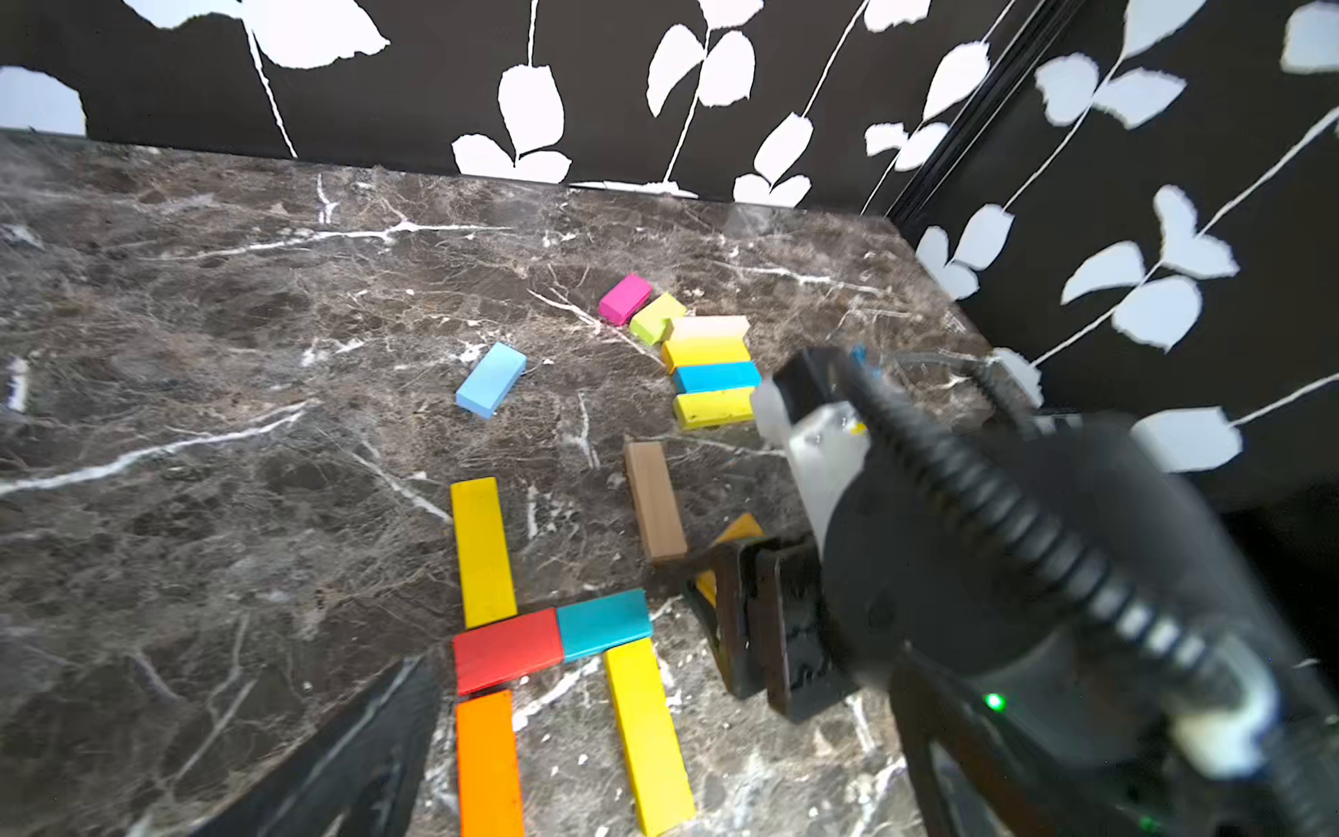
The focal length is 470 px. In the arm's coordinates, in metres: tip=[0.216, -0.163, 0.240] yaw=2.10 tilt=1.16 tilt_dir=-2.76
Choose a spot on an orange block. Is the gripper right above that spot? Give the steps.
Orange block: at (485, 739)
Spot straight below the gripper: (532, 753)
Offset right in the picture: about -0.027 m
Offset up in the picture: about 0.004 m
Picture right, in the arm's axes = (cos(yaw), sin(yaw)) = (cos(2.10), sin(2.10)) = (-0.505, 0.863)
Picture up, in the arm's axes = (-sin(yaw), cos(yaw)) = (-0.863, -0.505)
Move = offset right * picture right + offset up * picture up = -0.027 * (-0.505, 0.863) + 0.004 * (-0.863, -0.505) = (0.010, -0.025) m
Goal = tip + move = (0.216, -0.163) + (0.010, -0.025) = (0.226, -0.188) m
Length of the move = sqrt(0.010^2 + (-0.025)^2) = 0.027 m
Lined up (within 0.02 m)? 0.027 >= 0.02, so no
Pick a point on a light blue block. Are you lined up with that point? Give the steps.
Light blue block: at (485, 388)
Spot straight below the gripper: (532, 753)
Offset right in the picture: about -0.073 m
Offset up in the picture: about 0.221 m
Picture right, in the arm's axes = (cos(yaw), sin(yaw)) = (cos(2.10), sin(2.10)) = (-0.505, 0.863)
Picture up, in the arm's axes = (-sin(yaw), cos(yaw)) = (-0.863, -0.505)
Move = offset right * picture right + offset up * picture up = -0.073 * (-0.505, 0.863) + 0.221 * (-0.863, -0.505) = (-0.154, -0.175) m
Goal = tip + move = (0.216, -0.163) + (-0.154, -0.175) = (0.062, -0.338) m
Length of the move = sqrt((-0.154)^2 + (-0.175)^2) = 0.233 m
Lined up (within 0.02 m)? 0.233 >= 0.02, so no
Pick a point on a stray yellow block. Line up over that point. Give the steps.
Stray yellow block: at (657, 774)
Spot straight below the gripper: (532, 753)
Offset right in the picture: about 0.070 m
Offset up in the picture: about -0.009 m
Picture right, in the arm's axes = (cos(yaw), sin(yaw)) = (cos(2.10), sin(2.10)) = (-0.505, 0.863)
Picture up, in the arm's axes = (-sin(yaw), cos(yaw)) = (-0.863, -0.505)
Move = offset right * picture right + offset up * picture up = 0.070 * (-0.505, 0.863) + (-0.009) * (-0.863, -0.505) = (-0.028, 0.065) m
Goal = tip + move = (0.216, -0.163) + (-0.028, 0.065) = (0.188, -0.098) m
Length of the move = sqrt((-0.028)^2 + 0.065^2) = 0.071 m
Lined up to begin with (within 0.02 m)? 0.071 >= 0.02, so no
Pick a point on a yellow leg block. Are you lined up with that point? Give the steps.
Yellow leg block: at (704, 408)
Spot straight below the gripper: (532, 753)
Offset right in the picture: about 0.114 m
Offset up in the picture: about 0.246 m
Picture right, in the arm's axes = (cos(yaw), sin(yaw)) = (cos(2.10), sin(2.10)) = (-0.505, 0.863)
Picture up, in the arm's axes = (-sin(yaw), cos(yaw)) = (-0.863, -0.505)
Move = offset right * picture right + offset up * picture up = 0.114 * (-0.505, 0.863) + 0.246 * (-0.863, -0.505) = (-0.270, -0.026) m
Goal = tip + move = (0.216, -0.163) + (-0.270, -0.026) = (-0.054, -0.189) m
Length of the move = sqrt((-0.270)^2 + (-0.026)^2) = 0.271 m
Lined up (within 0.02 m)? 0.271 >= 0.02, so no
